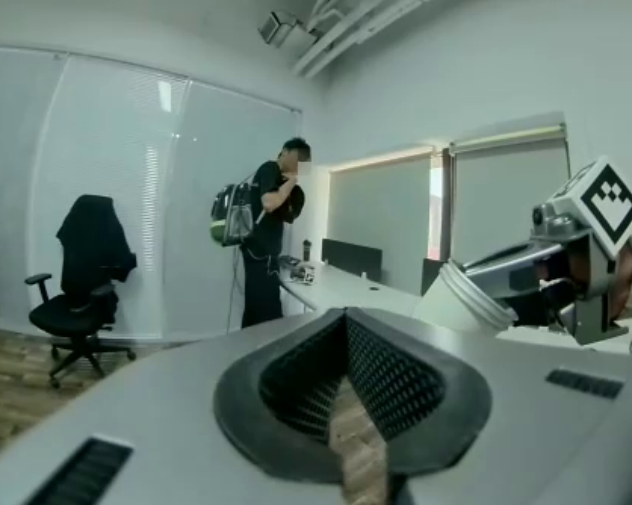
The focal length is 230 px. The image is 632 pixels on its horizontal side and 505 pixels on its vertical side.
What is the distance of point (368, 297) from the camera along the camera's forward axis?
4.488 ft

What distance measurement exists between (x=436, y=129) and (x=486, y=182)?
18.04 inches

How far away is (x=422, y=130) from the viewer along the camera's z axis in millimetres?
1243

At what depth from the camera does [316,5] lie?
52.48 inches

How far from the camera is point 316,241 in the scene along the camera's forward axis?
2478mm

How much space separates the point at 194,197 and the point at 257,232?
0.81m

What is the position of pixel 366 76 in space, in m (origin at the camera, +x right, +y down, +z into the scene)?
(0.436, -1.587, 1.634)

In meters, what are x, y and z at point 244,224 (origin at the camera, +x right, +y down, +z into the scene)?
(-0.440, -0.161, 1.374)

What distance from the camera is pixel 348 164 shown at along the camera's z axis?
79.93 inches

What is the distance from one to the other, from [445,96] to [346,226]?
140.1 cm

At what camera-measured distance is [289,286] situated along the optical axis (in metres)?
1.49

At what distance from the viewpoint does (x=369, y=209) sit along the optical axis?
1897mm

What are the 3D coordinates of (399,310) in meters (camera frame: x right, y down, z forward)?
(0.441, 0.325, 1.187)

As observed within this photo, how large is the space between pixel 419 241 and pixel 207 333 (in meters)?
1.97

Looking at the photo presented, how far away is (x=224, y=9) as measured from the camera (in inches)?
55.94

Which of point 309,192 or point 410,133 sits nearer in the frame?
point 410,133

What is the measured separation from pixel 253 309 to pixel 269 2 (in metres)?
3.04

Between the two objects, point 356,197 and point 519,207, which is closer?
point 519,207

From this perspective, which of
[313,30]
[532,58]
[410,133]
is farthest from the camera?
[313,30]

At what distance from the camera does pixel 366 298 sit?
1.35 m

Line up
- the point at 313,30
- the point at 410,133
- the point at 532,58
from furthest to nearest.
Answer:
the point at 313,30
the point at 410,133
the point at 532,58

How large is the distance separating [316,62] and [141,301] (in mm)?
2738

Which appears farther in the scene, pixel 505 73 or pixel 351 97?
pixel 351 97
